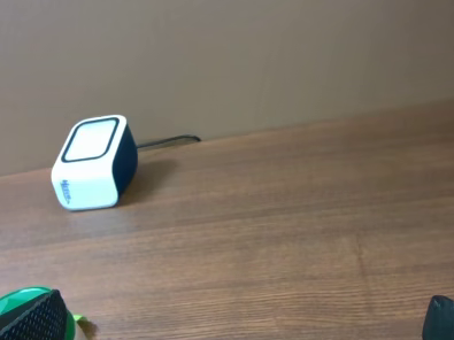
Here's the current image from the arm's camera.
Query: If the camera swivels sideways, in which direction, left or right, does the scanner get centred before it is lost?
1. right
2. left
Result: 2
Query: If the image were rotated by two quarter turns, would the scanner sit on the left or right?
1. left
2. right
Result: 2
